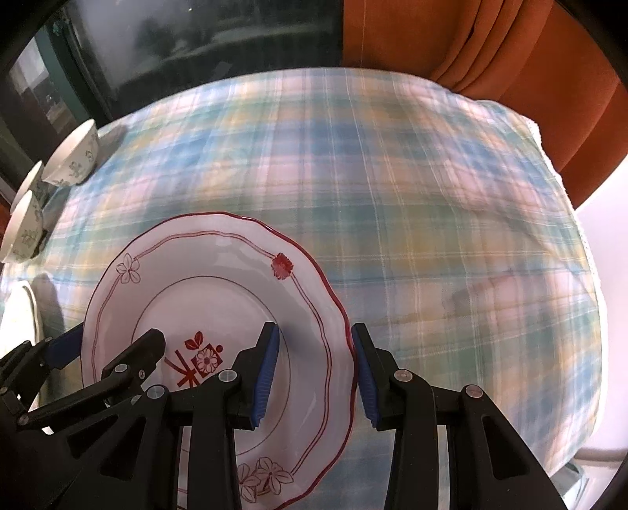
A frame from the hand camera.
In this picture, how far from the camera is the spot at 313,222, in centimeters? Roughly 19.4 cm from the viewpoint.
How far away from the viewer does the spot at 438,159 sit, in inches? Estimated at 8.8 in.
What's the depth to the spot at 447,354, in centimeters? Looks like 15.2 cm.
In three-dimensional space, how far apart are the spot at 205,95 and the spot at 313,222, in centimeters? They're about 30.4 cm apart.
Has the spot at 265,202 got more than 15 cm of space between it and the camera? yep
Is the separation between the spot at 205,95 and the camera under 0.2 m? nope
